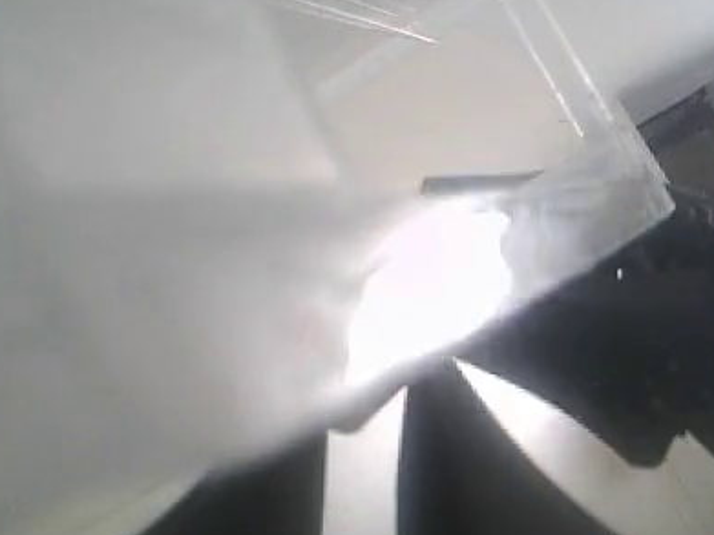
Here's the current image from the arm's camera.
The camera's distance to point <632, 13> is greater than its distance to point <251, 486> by 1.37m.
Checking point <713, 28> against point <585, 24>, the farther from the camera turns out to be point <713, 28>.
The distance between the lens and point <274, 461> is 0.09m.
